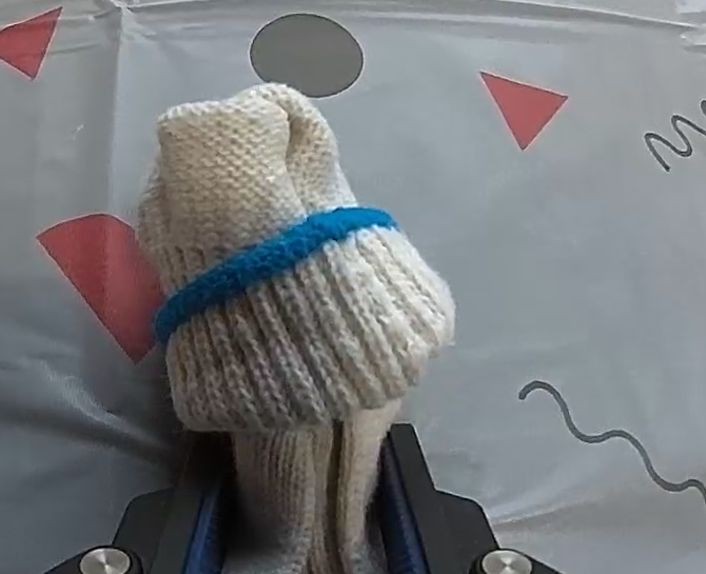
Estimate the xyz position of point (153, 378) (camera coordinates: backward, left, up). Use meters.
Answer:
(-0.129, 0.041, -0.019)

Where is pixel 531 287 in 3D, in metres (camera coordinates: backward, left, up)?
(-0.151, -0.043, 0.000)

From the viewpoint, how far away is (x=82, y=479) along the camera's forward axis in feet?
0.384

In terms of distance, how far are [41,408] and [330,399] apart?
70 mm

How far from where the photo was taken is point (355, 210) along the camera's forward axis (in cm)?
9.7

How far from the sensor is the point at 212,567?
0.087 m

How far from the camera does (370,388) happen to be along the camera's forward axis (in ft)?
0.297

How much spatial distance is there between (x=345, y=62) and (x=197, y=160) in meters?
0.094

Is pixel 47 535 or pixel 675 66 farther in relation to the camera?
pixel 675 66

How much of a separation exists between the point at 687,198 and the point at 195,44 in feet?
0.488

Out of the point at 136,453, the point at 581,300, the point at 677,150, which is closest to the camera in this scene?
the point at 136,453

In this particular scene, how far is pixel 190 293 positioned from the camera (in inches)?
3.64

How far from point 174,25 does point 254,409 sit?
0.127 meters

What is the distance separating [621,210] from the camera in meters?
0.166

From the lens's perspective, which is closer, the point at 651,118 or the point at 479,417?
the point at 479,417

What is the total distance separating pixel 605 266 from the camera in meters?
0.157

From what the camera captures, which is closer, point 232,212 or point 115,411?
point 232,212

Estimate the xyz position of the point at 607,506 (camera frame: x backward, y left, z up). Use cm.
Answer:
(-13.1, -5.7, -4.9)

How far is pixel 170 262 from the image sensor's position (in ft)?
0.316

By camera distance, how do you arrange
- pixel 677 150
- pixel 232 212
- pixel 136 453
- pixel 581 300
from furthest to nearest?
pixel 677 150 > pixel 581 300 > pixel 136 453 > pixel 232 212

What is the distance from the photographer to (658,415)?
0.467 ft

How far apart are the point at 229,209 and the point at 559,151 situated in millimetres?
113

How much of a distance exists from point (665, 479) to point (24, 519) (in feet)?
0.463
